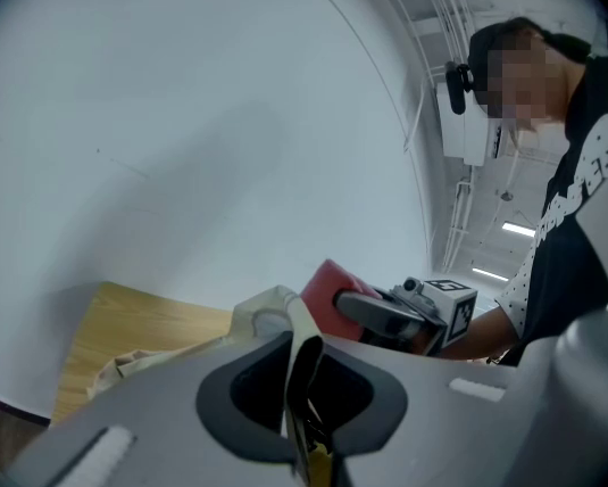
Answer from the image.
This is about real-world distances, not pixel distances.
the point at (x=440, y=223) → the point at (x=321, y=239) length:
361.7 centimetres
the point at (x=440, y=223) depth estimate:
302.8 centimetres
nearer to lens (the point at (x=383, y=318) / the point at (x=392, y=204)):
The point at (x=383, y=318)
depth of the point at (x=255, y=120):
39.7 centimetres
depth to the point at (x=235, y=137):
37.8 centimetres
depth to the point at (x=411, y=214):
154.6 centimetres
